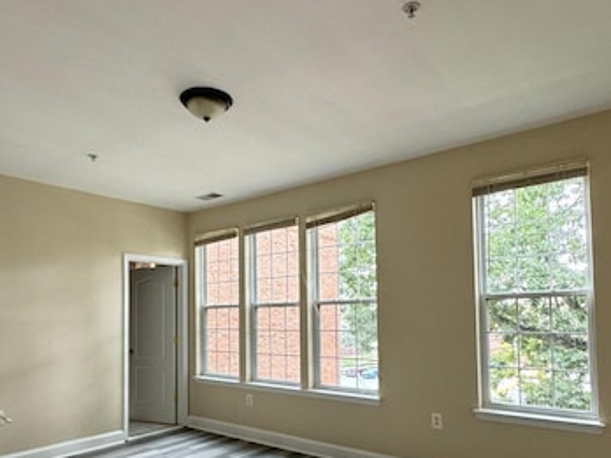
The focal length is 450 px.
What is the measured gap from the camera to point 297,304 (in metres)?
4.60

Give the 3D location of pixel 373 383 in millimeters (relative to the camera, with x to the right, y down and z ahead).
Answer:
(622, 1449, 3981)

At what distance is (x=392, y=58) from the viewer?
253 centimetres

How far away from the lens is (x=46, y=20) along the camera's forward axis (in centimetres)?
215

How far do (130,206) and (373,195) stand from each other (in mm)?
2771

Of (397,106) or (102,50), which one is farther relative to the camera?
(397,106)

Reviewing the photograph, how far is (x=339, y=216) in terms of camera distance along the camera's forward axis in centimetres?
437

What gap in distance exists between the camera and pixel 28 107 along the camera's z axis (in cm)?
294

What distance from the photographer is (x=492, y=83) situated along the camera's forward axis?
280cm

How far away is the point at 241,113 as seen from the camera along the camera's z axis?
122 inches

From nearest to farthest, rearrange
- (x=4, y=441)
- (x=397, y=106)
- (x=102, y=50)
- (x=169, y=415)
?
(x=102, y=50) → (x=397, y=106) → (x=4, y=441) → (x=169, y=415)

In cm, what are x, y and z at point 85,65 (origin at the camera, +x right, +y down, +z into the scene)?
(-117, -83, 250)

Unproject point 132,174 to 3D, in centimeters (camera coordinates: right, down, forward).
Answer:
(-161, -46, 426)

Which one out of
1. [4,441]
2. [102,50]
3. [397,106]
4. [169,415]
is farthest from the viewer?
[169,415]

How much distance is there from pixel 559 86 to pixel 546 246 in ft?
3.49

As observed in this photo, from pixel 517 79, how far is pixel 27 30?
255 centimetres

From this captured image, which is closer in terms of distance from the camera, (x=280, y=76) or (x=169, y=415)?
(x=280, y=76)

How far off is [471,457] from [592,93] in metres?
2.61

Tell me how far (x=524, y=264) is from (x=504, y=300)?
30 centimetres

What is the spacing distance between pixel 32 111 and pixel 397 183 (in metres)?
2.79

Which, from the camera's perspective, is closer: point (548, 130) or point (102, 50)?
point (102, 50)

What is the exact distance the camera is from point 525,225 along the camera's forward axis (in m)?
3.38

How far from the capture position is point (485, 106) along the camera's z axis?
10.1 ft
